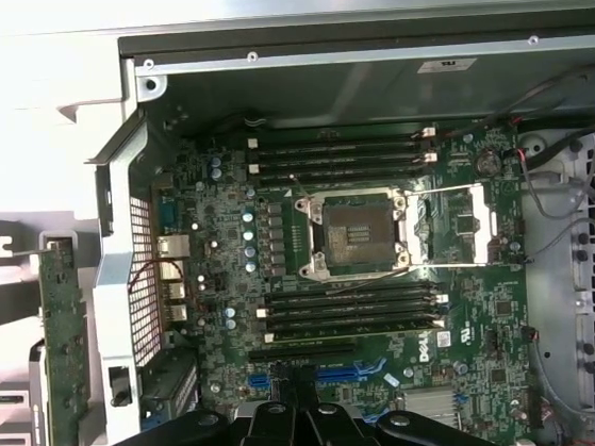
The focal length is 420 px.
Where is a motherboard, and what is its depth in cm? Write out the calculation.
Position in the image: (356, 271)
Edge pixels: (333, 127), (348, 404)
Size in pixels = √((348 - 333)² + (404 - 127)²) = 277 px
Real size ≈ 23.3 cm
Depth = focal length · real size / size in pixels = 420 · 23.3 / 277 = 35.3 cm
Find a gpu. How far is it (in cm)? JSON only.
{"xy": [63, 346], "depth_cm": 30.7}
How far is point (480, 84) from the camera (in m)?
0.274
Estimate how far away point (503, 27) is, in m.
0.203
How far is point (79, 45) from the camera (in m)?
0.197
